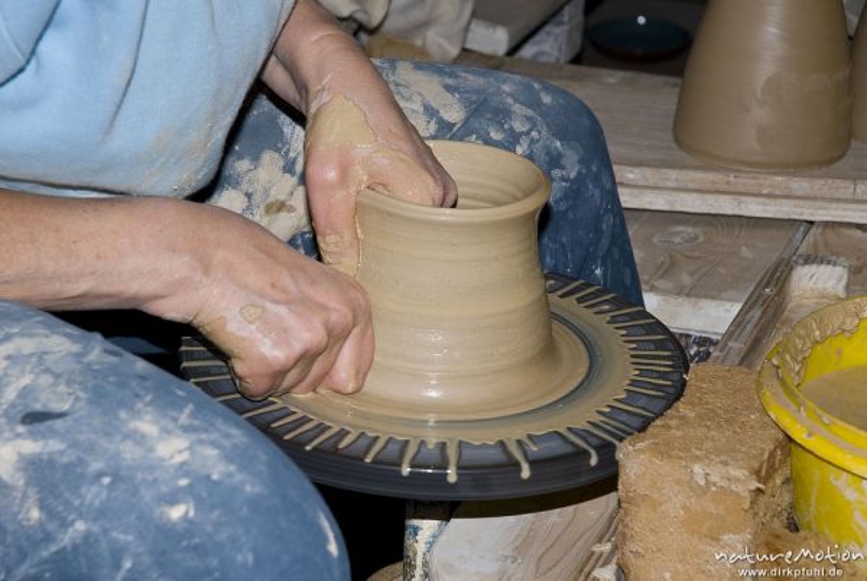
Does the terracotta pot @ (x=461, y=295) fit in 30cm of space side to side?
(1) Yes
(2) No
(1)
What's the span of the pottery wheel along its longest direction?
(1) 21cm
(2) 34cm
(2)
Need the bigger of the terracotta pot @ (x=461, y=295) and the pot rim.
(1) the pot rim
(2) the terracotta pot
(2)
